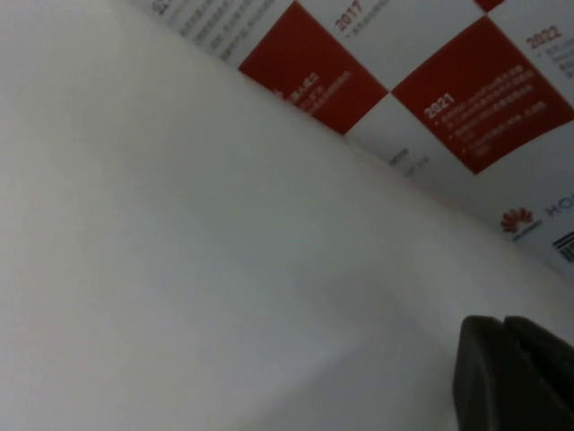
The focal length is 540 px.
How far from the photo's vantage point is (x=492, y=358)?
0.091 m

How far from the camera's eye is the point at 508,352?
3.67 inches

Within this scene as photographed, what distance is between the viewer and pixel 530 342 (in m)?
0.097

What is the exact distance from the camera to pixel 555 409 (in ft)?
0.249

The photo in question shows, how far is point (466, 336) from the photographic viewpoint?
0.106 m

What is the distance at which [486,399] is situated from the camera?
83 mm
